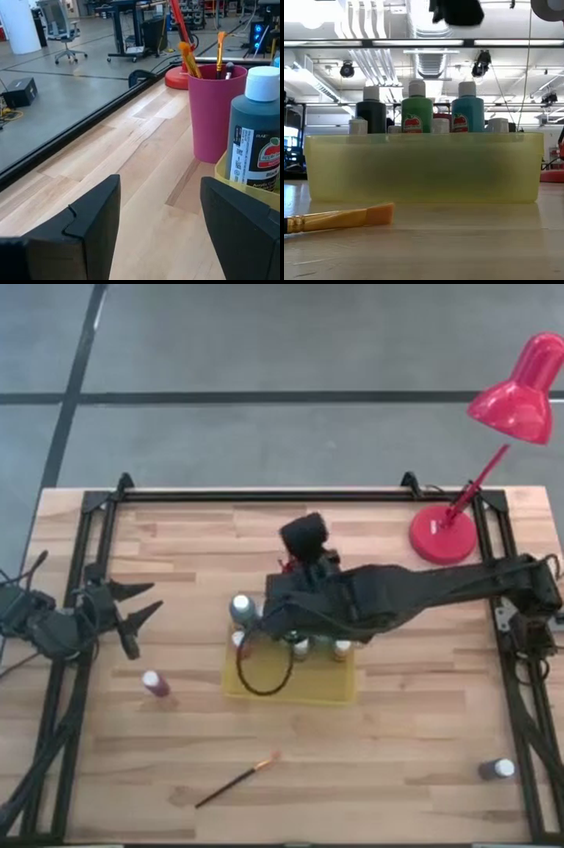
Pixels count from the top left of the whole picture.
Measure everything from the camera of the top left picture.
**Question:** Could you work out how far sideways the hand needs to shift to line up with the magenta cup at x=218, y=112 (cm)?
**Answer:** Right by 9.2 centimetres

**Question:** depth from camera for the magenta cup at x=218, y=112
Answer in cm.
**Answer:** 32.6 centimetres

